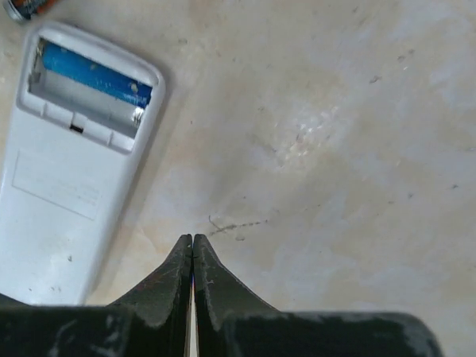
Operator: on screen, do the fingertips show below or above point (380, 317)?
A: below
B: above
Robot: B: above
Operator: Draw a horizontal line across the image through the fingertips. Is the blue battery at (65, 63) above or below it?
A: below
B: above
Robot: B: above
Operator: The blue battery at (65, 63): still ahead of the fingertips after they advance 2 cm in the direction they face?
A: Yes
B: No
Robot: A: Yes
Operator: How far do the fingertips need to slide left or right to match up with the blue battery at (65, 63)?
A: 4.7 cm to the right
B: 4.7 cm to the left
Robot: B: 4.7 cm to the left
